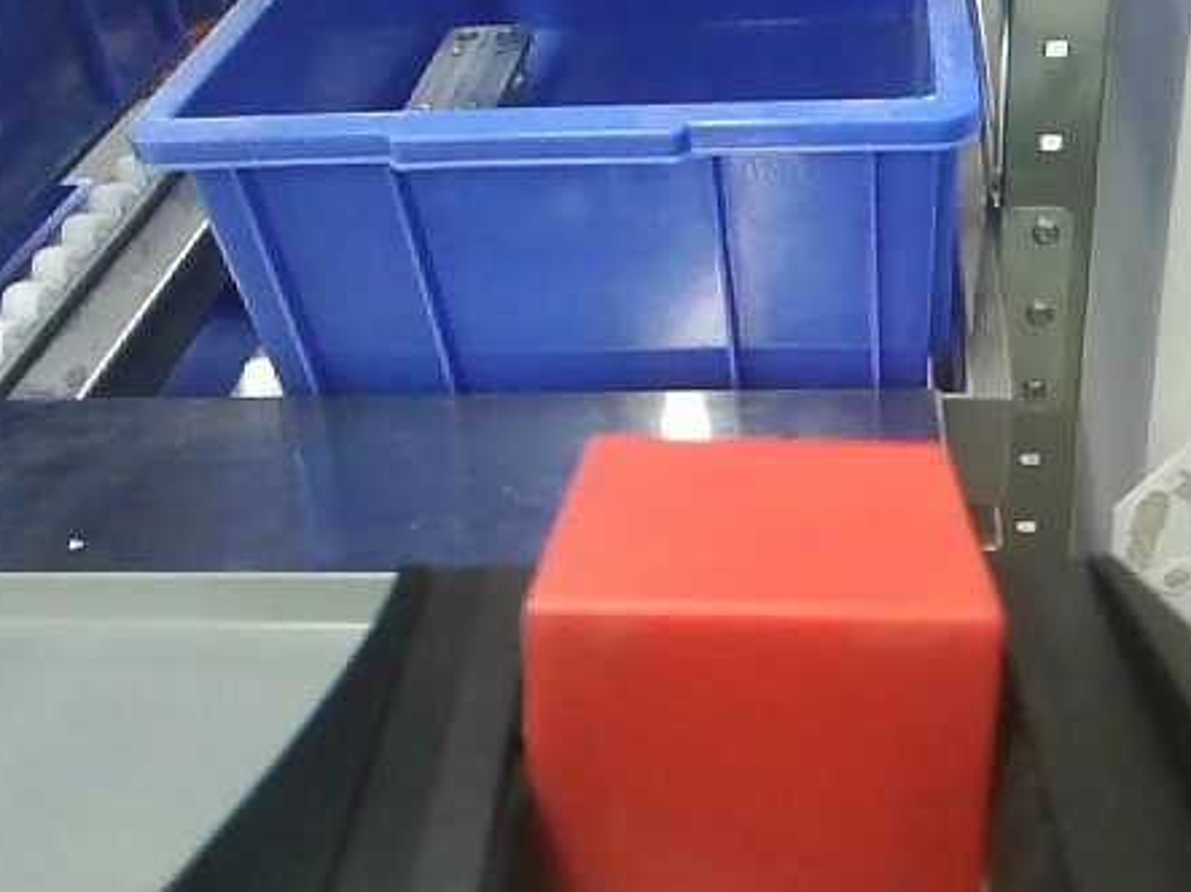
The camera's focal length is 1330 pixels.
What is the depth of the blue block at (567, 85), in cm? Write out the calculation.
Physical size ≈ 34.4 cm
Endpoints: (162, 90), (979, 80)
Size in pixels = √((979 - 162)² + (90 - 80)²) = 817 px
Distance from the camera = focal length · physical size / size in pixels = 1330 · 34.4 / 817 = 56.0 cm
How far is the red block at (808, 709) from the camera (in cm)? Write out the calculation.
Physical size ≈ 3.1 cm
Endpoints: (525, 709), (996, 709)
Size in pixels = 996 - 525 = 471 px
Distance from the camera = focal length · physical size / size in pixels = 1330 · 3.1 / 471 = 8.8 cm
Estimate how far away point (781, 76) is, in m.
0.88
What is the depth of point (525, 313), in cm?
59.3
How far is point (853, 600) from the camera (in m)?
0.09
